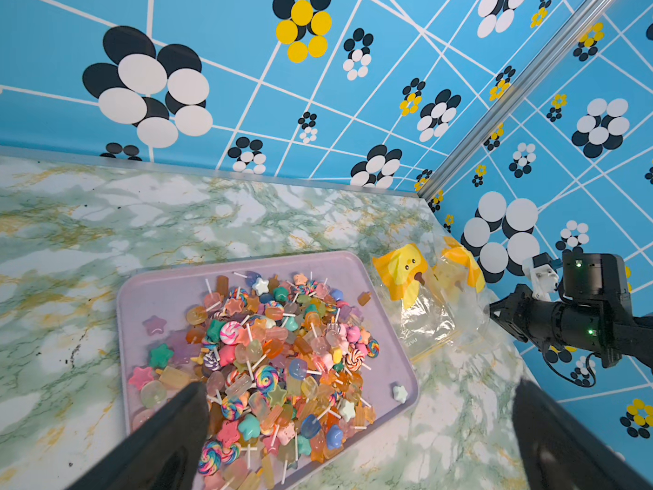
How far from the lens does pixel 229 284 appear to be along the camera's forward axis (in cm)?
47.4

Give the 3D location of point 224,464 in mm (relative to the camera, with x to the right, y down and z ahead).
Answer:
(-104, 214, 357)

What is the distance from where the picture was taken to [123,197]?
0.473m

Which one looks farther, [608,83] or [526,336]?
[608,83]

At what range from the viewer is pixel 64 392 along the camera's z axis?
334mm

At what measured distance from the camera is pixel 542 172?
0.717 meters

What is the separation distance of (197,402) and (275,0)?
1.593 feet

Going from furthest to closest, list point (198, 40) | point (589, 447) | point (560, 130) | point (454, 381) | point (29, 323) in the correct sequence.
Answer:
point (560, 130) > point (454, 381) > point (198, 40) > point (29, 323) > point (589, 447)

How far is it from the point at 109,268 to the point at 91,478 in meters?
0.402

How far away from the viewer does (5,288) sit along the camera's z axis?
14.00 inches

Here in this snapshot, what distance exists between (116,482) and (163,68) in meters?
0.497

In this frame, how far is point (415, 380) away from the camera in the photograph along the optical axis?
0.523 meters

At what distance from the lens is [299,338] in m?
0.426

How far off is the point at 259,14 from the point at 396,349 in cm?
53.7

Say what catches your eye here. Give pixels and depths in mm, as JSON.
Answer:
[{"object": "ziploc bag", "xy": [424, 311], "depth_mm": 596}, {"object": "candies", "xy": [274, 363], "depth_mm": 398}, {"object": "lilac tray", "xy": [163, 297], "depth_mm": 421}]

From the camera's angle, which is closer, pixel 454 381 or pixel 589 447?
pixel 589 447

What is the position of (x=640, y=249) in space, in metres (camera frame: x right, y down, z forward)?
(0.636, 0.009, 0.578)

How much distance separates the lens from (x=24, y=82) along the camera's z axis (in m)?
0.403
